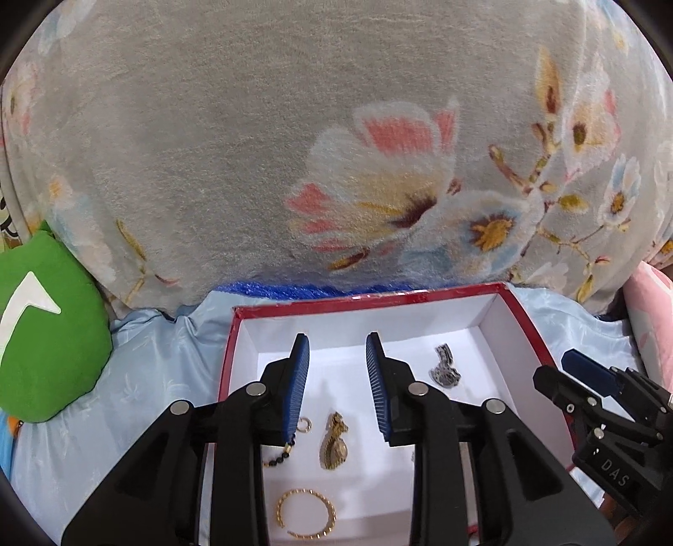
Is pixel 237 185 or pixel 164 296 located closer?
pixel 237 185

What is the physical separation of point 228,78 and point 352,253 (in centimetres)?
23.8

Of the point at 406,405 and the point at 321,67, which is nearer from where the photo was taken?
the point at 406,405

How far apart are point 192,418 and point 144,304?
1.284 feet

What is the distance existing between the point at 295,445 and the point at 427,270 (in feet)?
0.934

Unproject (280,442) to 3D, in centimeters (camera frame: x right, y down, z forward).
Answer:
(-1.7, 5.2, 6.5)

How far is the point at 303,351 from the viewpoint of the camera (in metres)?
0.108

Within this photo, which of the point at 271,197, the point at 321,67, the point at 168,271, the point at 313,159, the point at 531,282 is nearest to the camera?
the point at 321,67

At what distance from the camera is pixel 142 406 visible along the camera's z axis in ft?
0.745

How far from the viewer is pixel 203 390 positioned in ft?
0.856

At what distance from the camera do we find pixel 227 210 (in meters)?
0.258

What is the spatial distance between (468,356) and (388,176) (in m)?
0.250

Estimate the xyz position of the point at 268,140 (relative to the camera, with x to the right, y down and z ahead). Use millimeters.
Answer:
(-61, -119, 206)

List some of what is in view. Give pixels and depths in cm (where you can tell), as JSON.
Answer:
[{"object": "pink cloth", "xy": [652, 311]}, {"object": "green cushion", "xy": [46, 336]}, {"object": "large grey plush blanket", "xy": [189, 139], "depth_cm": 19.3}]

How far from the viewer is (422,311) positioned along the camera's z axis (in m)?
0.290

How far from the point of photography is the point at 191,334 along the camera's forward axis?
1.020ft

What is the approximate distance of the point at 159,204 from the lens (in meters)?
0.234

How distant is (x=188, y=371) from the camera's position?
0.269 meters
